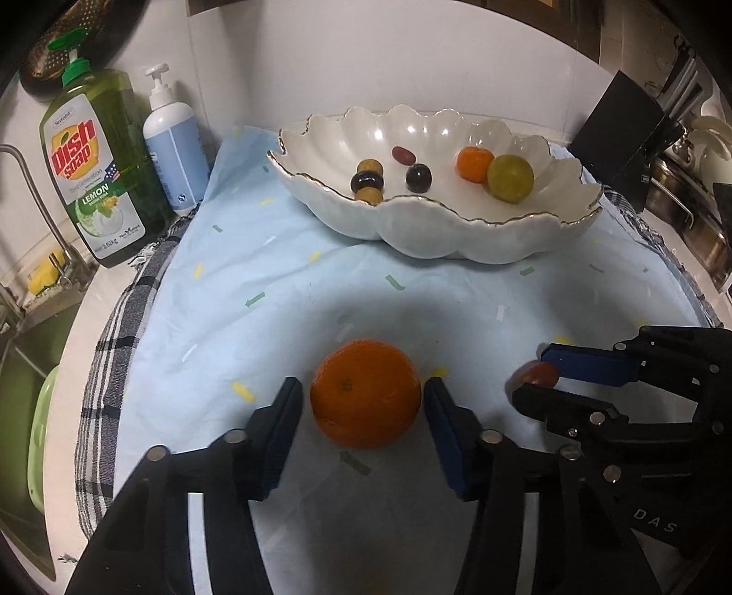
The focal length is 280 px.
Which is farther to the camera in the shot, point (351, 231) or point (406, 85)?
point (406, 85)

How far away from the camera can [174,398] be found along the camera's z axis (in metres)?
0.126

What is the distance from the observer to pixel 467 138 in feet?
0.909

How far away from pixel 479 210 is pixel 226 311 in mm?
220

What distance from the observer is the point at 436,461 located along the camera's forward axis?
0.109m

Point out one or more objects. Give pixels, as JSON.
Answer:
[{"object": "dish soap bottle", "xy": [99, 170]}]

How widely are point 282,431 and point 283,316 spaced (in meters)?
0.083

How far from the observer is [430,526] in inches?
3.55

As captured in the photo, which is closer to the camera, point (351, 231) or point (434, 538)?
point (434, 538)

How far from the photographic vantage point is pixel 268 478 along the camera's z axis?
0.069 m

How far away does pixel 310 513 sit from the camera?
9.5 cm

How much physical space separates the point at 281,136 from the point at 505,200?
0.212m

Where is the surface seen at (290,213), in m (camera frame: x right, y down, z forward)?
(-0.064, -0.087, 0.236)

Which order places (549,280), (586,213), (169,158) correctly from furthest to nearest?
(169,158), (549,280), (586,213)

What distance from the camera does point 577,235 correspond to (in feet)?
0.454

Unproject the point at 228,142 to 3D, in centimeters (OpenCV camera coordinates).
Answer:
(-15.4, -19.4, 25.5)

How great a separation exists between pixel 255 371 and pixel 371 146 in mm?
274

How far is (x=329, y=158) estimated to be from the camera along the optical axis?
25.7cm
